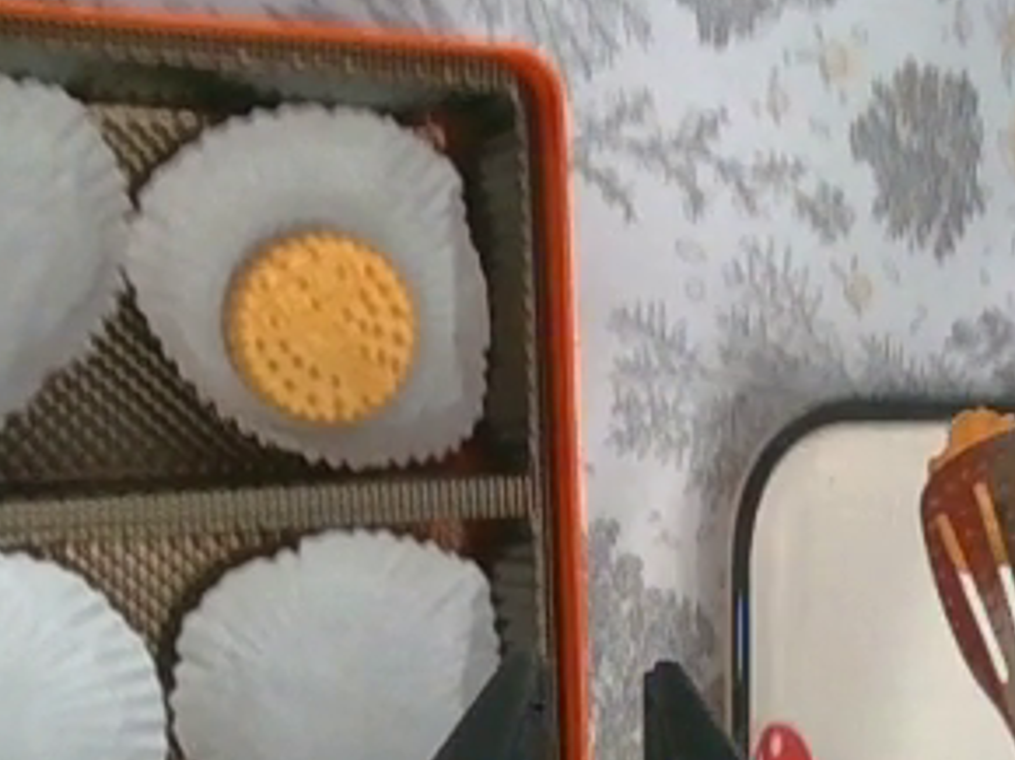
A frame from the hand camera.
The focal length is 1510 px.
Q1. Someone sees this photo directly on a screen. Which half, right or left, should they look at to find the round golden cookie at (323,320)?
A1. Left.

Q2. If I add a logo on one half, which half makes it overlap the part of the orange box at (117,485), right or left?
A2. Left.

